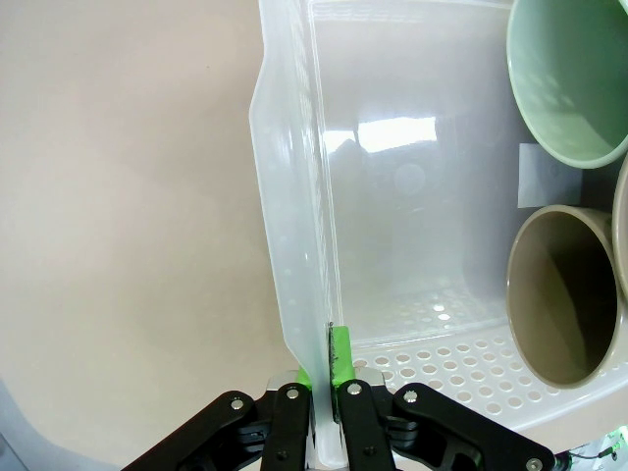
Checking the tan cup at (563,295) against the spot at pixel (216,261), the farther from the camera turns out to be the spot at pixel (216,261).
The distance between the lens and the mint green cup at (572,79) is 13.2 cm.
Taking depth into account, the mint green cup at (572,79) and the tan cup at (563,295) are 11.5 cm apart.
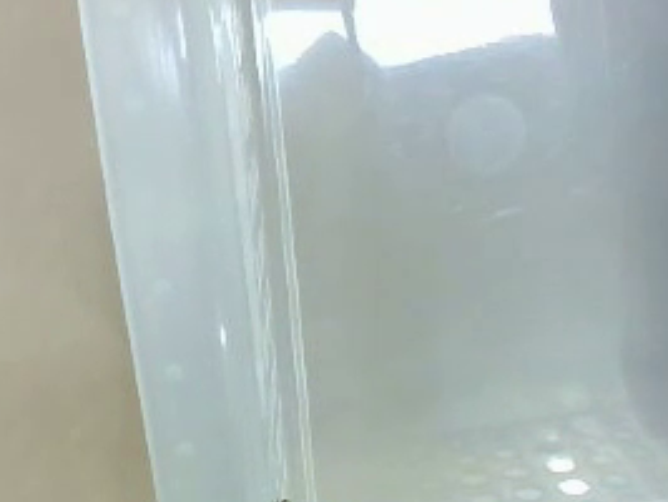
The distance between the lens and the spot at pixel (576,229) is 18.9 cm.
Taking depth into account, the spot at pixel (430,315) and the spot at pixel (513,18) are 6.4 cm apart.
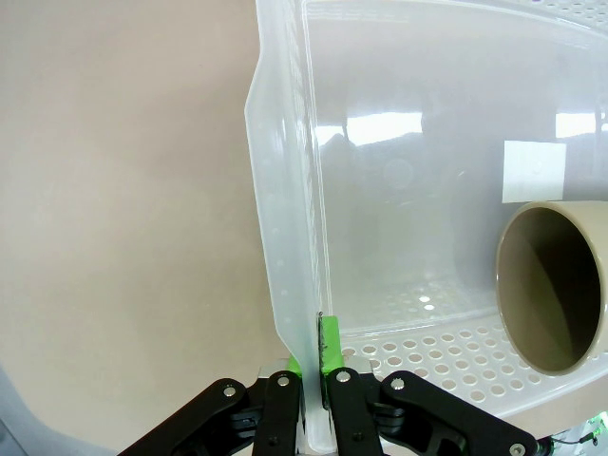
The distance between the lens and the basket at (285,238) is 9.6 cm.
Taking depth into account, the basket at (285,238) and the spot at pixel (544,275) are 17.4 cm apart.
